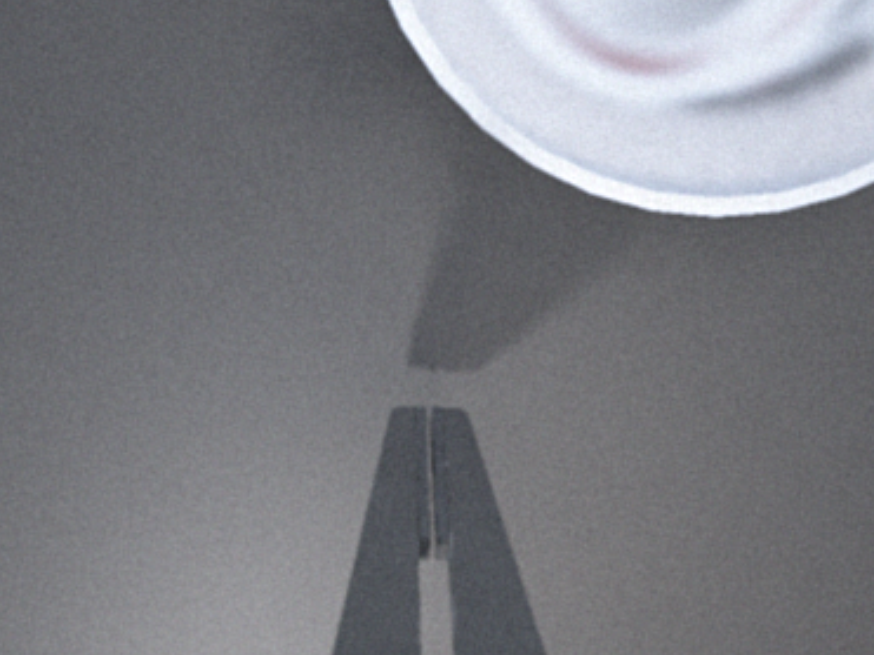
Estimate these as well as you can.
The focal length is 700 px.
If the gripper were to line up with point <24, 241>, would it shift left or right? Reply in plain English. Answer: The answer is left.
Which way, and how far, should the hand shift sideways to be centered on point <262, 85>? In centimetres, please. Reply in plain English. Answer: 3.8 cm to the left, roughly.
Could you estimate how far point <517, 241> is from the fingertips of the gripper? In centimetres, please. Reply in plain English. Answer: Close to 4.5 cm.
